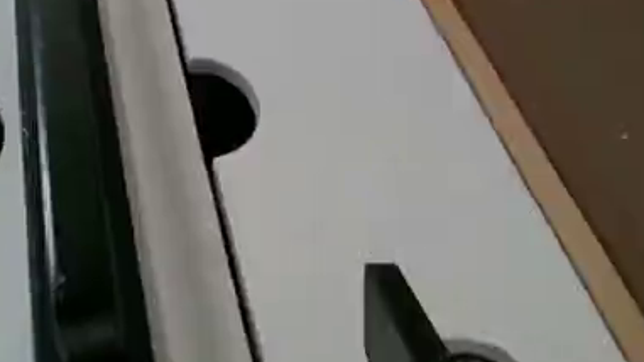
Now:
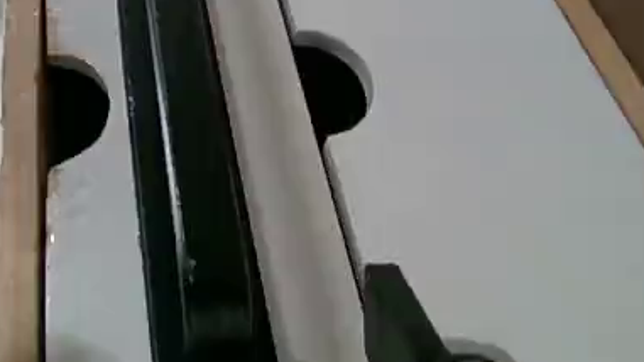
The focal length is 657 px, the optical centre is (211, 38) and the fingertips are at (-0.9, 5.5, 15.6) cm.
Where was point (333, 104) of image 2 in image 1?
[224, 127]
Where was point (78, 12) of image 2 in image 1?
out of view
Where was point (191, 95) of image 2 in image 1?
[72, 122]
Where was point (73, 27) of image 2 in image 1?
out of view
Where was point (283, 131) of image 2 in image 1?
[171, 153]
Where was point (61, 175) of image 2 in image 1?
out of view
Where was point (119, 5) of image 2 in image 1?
[17, 39]
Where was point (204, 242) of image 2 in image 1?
[76, 259]
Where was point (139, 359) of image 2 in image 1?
out of view
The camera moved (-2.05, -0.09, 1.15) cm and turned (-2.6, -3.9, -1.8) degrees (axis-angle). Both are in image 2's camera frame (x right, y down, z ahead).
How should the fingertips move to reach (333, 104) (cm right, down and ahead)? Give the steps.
Match in image 1: (224, 127)
Lens distortion: small
With the camera's turn undone = (224, 127) rotated by (2.6, 3.9, 1.8) degrees = (266, 98)
Parallax in x = 266 - 333 = -67 px
Pixels from centre = 266 - 211 = 55 px
Depth = (focal length · move right - pixels from centre · move ahead) / parallax = (657 · (-2.05) - 55 · 1.15) / (-67) = (-1346.85 - 63.25) / (-67) = -1410.1 / (-67) = 21.0 cm
Right of the camera = (x - centre x) · depth / focal length = (333 - 211) · 21.0 / 657 = 3.9 cm
Down from the camera = (y - centre y) · depth / focal length = (104 - 38) · 21.0 / 657 = 2.1 cm
Offset = (right, down, depth) - fingertips = (3.9, 2.1, 21.0) - (-0.9, 5.5, 15.6) = (4.8, -3.4, 5.4) cm
Between the fingers? no
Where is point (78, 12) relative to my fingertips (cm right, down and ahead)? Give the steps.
Match in image 1: out of view, so can't triangulate
Estimated depth ≈ 22.1 cm
Right of the camera = (x - centre x) · depth / focal length = (78 - 211) · 22.1 / 657 = -4.5 cm
Down from the camera = (y - centre y) · depth / focal length = (12 - 38) · 22.1 / 657 = -0.9 cm
Offset = (right, down, depth) - fingertips = (-4.5, -0.9, 22.1) - (-0.9, 5.5, 15.6) = (-3.6, -6.4, 6.5) cm
Between the fingers? no
